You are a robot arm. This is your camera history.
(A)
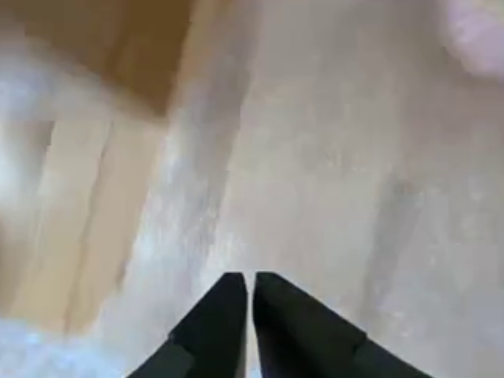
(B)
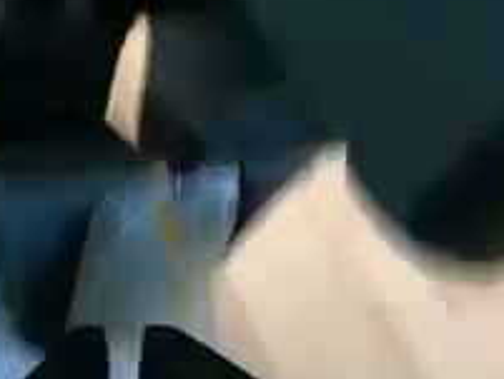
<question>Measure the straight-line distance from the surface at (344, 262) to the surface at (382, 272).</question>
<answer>1.3 centimetres</answer>
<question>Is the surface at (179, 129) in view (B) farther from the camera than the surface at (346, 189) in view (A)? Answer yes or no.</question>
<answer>no</answer>
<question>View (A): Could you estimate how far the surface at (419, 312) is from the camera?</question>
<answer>29.3 centimetres</answer>
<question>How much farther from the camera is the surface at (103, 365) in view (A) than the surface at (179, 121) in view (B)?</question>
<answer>18.9 centimetres</answer>
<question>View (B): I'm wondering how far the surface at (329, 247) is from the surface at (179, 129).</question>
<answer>16.6 centimetres</answer>
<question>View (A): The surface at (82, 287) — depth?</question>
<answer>34.0 centimetres</answer>
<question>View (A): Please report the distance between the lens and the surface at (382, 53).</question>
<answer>31.6 centimetres</answer>
